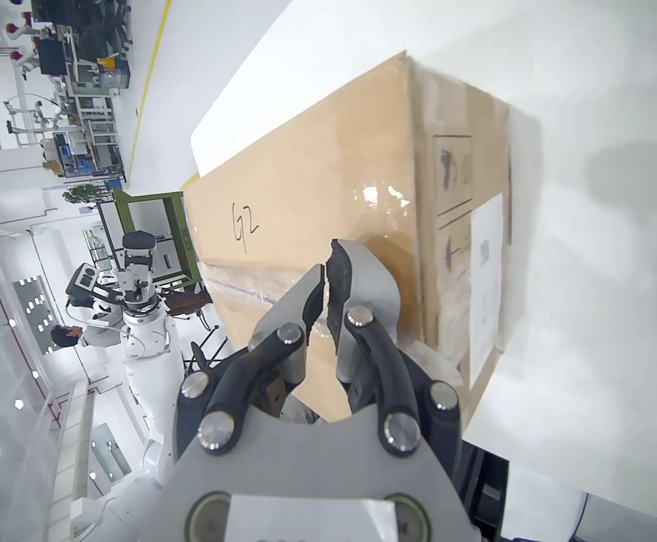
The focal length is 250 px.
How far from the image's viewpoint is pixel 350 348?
0.08 meters

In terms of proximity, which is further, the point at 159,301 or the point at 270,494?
the point at 159,301

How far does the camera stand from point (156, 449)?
51.0 cm

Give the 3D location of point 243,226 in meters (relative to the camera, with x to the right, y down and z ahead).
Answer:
(-0.066, -0.031, 0.210)

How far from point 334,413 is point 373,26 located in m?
0.36

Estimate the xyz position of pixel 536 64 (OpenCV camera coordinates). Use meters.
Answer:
(0.158, -0.144, 0.157)

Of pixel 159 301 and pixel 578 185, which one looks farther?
pixel 159 301

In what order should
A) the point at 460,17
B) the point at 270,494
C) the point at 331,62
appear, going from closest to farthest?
the point at 270,494
the point at 460,17
the point at 331,62

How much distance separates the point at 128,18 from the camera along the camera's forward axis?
2.94 m

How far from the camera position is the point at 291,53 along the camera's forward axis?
32.4cm

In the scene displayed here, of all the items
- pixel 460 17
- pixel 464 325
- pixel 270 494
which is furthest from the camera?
pixel 460 17

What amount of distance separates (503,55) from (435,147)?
0.16 metres

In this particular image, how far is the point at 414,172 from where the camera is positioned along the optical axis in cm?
9.5

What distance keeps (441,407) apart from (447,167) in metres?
0.10

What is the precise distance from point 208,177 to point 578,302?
1.164 ft

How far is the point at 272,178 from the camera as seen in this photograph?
0.514ft

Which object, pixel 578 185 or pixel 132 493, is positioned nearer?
pixel 578 185

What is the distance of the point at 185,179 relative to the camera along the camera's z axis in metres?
2.75

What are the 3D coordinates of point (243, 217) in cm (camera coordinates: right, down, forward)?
(-6.5, -3.8, 20.6)

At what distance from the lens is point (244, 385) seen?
0.07 m

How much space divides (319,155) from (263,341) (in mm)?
92

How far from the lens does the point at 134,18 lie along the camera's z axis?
2.78 metres

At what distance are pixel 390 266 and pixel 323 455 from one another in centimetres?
7.8
